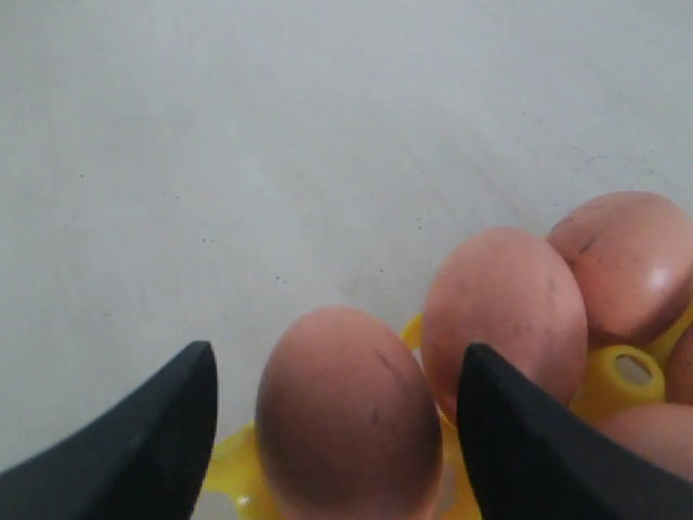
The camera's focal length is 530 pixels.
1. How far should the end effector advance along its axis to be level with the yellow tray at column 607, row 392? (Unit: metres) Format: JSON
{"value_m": 0.012}
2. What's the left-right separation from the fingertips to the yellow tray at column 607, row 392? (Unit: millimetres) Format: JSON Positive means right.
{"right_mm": 67}
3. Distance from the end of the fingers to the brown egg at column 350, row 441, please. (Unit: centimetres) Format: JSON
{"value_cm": 1.9}
